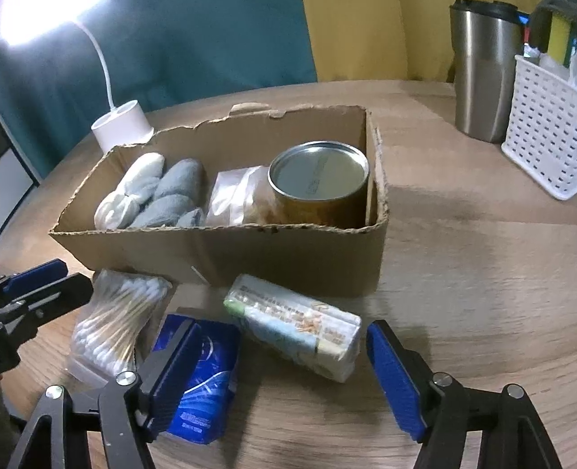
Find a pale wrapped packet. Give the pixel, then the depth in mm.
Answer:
[297, 328], 110 mm

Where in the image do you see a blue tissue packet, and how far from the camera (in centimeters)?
[203, 391], 12.3 centimeters

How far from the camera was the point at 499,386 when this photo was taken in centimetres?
10.3

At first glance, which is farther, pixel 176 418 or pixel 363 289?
pixel 363 289

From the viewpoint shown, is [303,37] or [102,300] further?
[303,37]

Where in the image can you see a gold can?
(319,181)

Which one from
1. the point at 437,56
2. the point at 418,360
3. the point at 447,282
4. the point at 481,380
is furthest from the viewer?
the point at 437,56

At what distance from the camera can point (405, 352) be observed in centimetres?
8.5

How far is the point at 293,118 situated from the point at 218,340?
0.165 meters

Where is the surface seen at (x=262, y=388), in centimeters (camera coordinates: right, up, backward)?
(-1.4, -8.5, -13.5)

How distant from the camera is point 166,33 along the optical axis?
36.8 cm

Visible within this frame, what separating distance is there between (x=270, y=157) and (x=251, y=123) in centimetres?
3.4

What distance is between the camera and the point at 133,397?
0.203 feet

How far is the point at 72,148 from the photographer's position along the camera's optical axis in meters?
0.552

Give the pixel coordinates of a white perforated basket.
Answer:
(552, 136)

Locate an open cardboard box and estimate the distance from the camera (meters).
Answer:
(288,257), 0.139 meters

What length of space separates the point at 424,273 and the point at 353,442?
0.366 ft

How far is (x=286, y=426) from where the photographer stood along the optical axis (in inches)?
4.68

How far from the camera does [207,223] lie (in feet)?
0.580

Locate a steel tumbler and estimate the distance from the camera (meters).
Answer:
[485, 73], 0.191 meters

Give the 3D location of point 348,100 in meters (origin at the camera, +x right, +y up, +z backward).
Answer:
(0.087, 0.195, -0.362)

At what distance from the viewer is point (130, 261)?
173 millimetres

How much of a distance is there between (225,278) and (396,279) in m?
0.109
